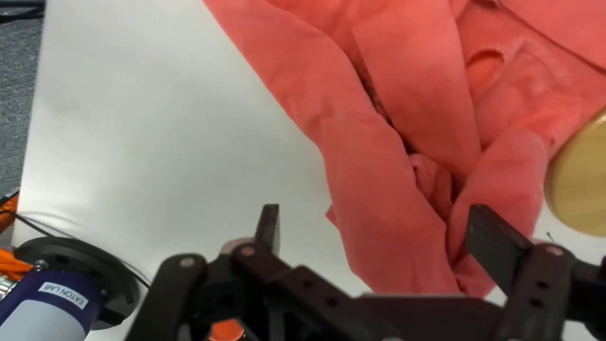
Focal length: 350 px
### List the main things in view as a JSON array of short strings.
["coral-red cloth", "white surface", "black gripper", "round yellowish object", "blue and silver cylinder with a label", "black cable", "orange parts", "grey textured surface"]

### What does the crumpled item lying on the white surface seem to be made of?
It seems to be made of soft fabric.

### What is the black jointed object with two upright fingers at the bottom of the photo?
It is a robotic gripper.

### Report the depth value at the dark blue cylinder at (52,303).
approximately 388 mm

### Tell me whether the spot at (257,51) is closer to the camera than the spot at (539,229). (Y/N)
Y

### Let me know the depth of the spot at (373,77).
approximately 272 mm

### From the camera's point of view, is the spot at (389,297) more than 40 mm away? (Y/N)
Y

